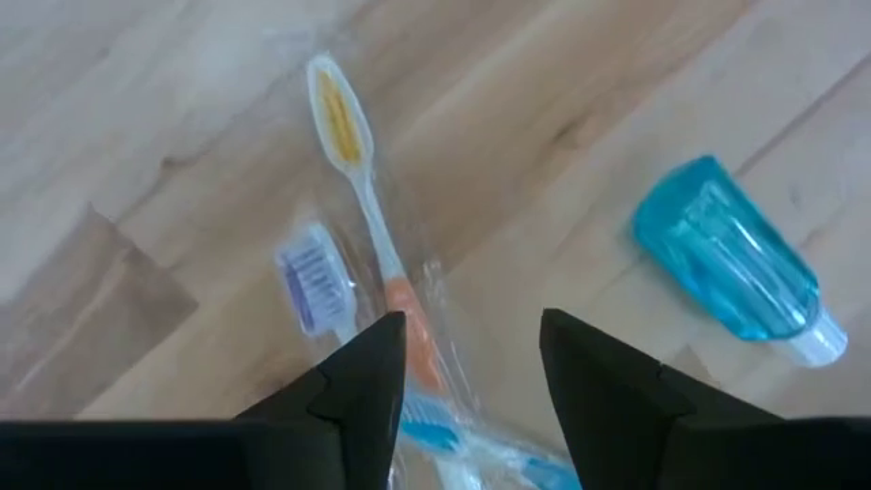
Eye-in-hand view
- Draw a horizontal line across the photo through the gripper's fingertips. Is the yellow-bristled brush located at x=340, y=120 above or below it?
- In the photo, the yellow-bristled brush located at x=340, y=120 is above the gripper's fingertips.
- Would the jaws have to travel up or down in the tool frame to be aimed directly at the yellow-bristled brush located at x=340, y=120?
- The gripper should go up.
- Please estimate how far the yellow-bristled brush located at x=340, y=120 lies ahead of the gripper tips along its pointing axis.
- Still 1.5 in.
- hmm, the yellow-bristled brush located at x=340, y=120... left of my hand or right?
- For the yellow-bristled brush located at x=340, y=120, it's left.
